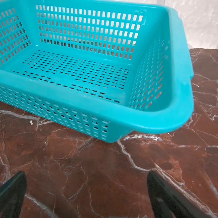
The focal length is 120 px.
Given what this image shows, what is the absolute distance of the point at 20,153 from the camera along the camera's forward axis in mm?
151

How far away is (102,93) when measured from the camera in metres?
0.239

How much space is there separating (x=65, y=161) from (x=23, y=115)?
0.108 m

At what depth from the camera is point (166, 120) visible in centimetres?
8.2

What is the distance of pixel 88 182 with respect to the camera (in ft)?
0.479

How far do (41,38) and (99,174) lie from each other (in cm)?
34.3

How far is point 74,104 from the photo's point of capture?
80 mm

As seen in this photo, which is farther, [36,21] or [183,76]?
[36,21]

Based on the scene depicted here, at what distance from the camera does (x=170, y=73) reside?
0.119 m

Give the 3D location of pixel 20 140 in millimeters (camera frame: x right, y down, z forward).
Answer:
(-132, 44, 162)

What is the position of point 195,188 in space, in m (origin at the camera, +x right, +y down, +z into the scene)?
(0.098, 0.086, 0.164)

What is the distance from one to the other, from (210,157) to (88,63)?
0.880 feet

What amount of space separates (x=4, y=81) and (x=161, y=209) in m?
0.143

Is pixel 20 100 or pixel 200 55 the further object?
pixel 200 55

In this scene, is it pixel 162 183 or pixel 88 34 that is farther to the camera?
pixel 88 34

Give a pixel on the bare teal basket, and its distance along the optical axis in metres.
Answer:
(82, 105), 0.080 metres

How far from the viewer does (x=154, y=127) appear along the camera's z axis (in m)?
0.078

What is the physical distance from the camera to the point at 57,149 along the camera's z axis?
0.163 meters
